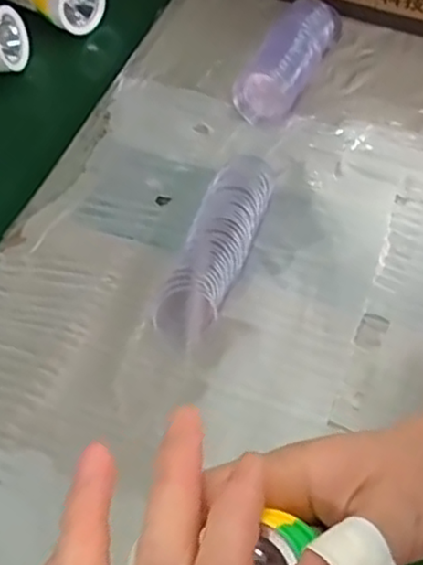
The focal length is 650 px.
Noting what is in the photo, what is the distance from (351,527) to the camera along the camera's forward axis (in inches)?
8.20

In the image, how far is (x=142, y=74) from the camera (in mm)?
566

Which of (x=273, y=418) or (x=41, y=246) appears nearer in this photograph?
(x=273, y=418)

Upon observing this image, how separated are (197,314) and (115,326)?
0.184 feet

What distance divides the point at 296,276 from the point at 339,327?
49mm

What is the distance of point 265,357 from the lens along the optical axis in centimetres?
43.0

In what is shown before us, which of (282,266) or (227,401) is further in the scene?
(282,266)

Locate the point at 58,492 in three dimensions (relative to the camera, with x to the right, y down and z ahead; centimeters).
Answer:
(-8.8, 12.4, 41.2)

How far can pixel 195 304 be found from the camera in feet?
1.47

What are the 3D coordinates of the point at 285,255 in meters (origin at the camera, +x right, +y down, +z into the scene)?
(0.055, -0.020, 0.466)

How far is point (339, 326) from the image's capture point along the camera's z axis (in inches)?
17.05

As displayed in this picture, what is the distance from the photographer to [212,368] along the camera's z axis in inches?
16.97

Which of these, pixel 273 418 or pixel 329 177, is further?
pixel 329 177

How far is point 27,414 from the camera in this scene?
1.424 ft

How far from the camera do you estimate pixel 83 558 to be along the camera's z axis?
0.711 ft

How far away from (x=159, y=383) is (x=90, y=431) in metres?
0.05

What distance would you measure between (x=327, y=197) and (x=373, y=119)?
9.2 cm

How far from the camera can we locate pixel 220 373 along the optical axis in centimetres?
42.9

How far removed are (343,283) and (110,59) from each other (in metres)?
0.35

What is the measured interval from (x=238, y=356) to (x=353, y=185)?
6.41 inches

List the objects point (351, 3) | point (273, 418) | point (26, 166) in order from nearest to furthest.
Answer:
point (273, 418)
point (351, 3)
point (26, 166)

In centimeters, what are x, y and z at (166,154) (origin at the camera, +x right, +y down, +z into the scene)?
(-3.3, -10.2, 52.4)

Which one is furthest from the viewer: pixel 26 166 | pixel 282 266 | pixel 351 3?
pixel 26 166
